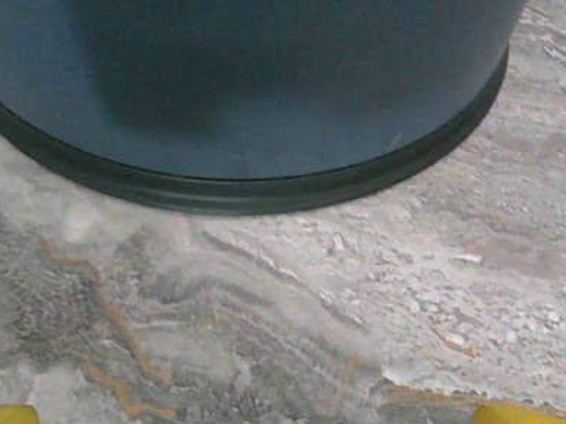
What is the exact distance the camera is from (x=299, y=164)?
0.581ft

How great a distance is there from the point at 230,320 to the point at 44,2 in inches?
3.87

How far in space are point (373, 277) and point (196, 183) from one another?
62mm

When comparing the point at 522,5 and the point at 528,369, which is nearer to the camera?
the point at 528,369

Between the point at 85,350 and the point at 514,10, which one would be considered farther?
the point at 514,10

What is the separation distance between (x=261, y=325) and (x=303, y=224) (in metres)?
0.038

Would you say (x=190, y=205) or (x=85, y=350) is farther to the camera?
(x=190, y=205)

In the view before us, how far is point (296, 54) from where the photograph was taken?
14.6 cm

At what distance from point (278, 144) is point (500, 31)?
0.268ft

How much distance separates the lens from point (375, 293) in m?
0.176

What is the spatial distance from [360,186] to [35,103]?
4.17 inches

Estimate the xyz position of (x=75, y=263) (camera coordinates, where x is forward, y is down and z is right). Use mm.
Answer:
(172, 16, -64)

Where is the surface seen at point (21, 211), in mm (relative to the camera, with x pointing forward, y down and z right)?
(181, 0, -85)

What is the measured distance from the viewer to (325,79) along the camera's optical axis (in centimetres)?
15.5

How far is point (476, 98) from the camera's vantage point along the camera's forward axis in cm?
21.1

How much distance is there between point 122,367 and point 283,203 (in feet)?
0.230

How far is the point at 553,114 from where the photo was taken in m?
0.226

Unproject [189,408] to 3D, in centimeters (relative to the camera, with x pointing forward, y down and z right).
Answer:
(15.1, 5.2, -2.5)

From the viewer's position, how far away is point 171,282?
17.2cm

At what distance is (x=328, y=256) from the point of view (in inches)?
7.15

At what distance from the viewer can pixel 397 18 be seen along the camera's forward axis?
0.484 ft
